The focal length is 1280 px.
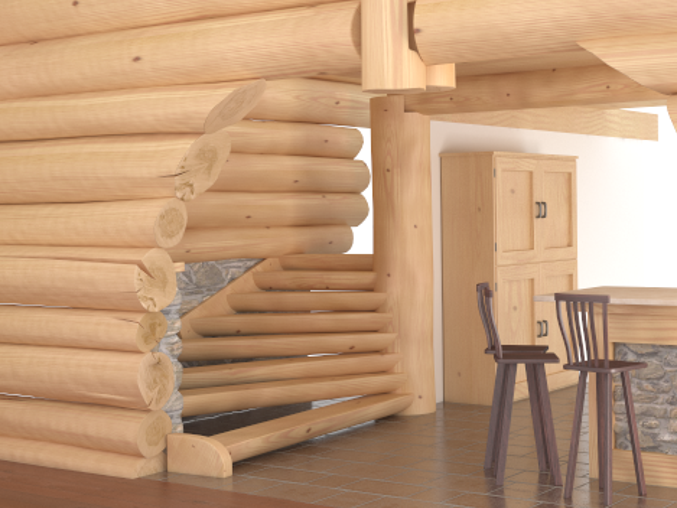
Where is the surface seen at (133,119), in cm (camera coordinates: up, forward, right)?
(95, 900, -144)

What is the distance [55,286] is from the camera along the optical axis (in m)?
9.41

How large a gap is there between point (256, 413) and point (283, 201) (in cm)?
205

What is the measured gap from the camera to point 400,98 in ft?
38.0

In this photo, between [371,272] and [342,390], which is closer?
[342,390]

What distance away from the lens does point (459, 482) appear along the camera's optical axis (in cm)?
875

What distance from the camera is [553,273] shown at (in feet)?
42.8

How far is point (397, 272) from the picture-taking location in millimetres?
11674

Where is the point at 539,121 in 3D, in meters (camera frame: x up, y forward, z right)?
(1.45, 14.07, 2.21)

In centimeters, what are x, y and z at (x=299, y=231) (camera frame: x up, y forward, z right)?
(22, 1253, -38)

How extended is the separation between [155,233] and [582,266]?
24.0ft

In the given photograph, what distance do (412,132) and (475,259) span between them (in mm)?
1424

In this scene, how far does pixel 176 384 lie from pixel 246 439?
650mm

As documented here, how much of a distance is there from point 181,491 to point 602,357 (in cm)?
300

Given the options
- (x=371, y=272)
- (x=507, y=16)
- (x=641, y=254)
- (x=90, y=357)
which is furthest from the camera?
(x=641, y=254)

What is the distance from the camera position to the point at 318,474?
9116 millimetres

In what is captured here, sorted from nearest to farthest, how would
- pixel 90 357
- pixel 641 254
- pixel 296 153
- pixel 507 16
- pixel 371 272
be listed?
pixel 507 16, pixel 90 357, pixel 371 272, pixel 296 153, pixel 641 254

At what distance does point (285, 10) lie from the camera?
8274 millimetres

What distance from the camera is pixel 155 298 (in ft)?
29.9

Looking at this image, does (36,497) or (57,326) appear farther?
(57,326)

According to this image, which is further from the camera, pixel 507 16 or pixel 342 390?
pixel 342 390

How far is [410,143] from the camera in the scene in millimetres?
11649

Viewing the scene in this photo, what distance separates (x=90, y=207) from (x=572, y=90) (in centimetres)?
409
